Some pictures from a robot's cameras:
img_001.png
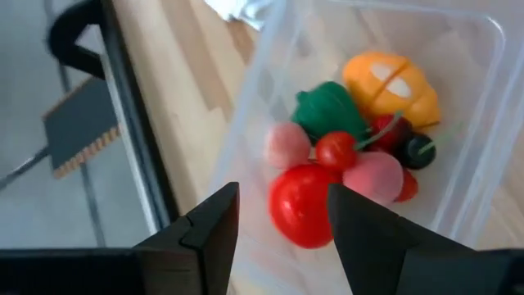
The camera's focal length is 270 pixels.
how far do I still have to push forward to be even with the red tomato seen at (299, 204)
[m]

0.046 m

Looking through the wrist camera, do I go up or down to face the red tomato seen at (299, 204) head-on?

Down

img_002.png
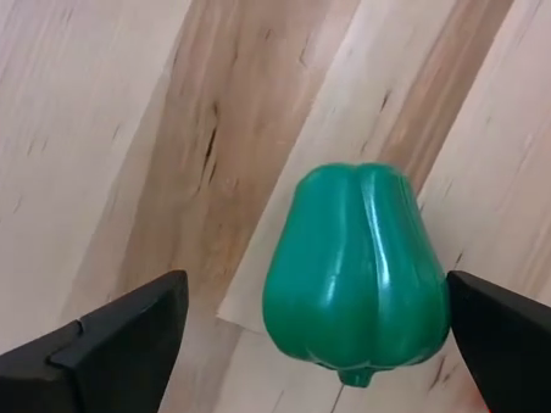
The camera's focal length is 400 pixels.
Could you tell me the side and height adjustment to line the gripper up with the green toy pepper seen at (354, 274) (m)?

0.005 m right / 0.012 m up

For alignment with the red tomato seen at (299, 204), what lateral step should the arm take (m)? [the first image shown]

0.012 m right

